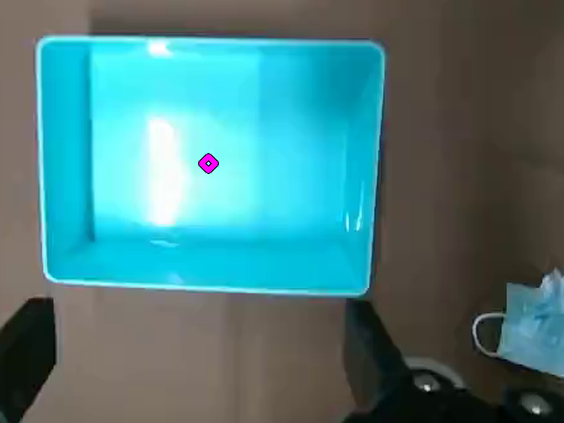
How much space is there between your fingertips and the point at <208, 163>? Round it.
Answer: 41 centimeters.
